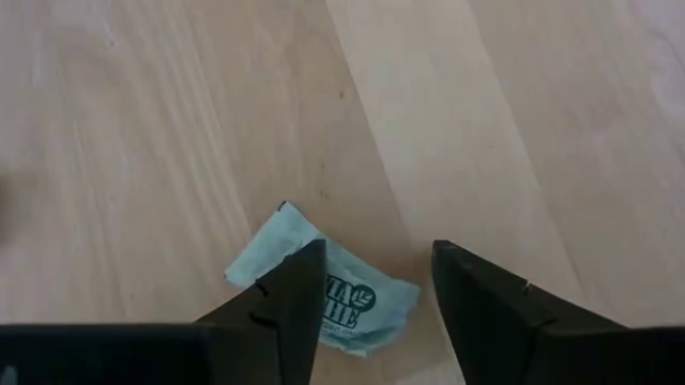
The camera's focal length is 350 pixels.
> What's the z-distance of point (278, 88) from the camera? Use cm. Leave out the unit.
11.6
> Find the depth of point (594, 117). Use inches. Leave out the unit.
4.5
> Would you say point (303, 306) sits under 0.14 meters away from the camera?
Yes
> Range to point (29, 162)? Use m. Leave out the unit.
0.114
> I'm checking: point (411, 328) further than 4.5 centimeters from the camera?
Yes
